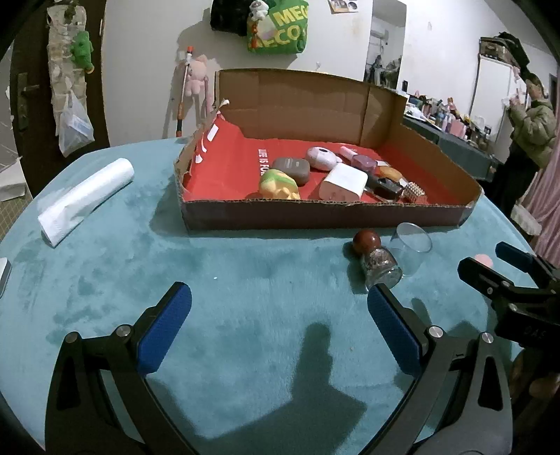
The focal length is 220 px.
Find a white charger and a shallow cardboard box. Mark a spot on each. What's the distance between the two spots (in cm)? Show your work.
White charger: at (345, 182), depth ≈ 22.5 cm
Shallow cardboard box: at (315, 217), depth ≈ 18.6 cm
Offset in the image plane ≈ 5.7 cm
Depth offset = 22.5 − 18.6 = 3.9 cm
Total distance = √(offset in the image plane² + depth offset²) = √(5.7² + 3.9²) = 6.9 cm
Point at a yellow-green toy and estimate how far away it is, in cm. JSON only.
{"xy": [280, 184], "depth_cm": 19.7}
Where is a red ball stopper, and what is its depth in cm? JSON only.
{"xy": [367, 241], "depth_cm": 16.8}
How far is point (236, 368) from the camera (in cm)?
10.3
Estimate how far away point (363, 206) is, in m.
0.17
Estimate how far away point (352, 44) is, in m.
0.96
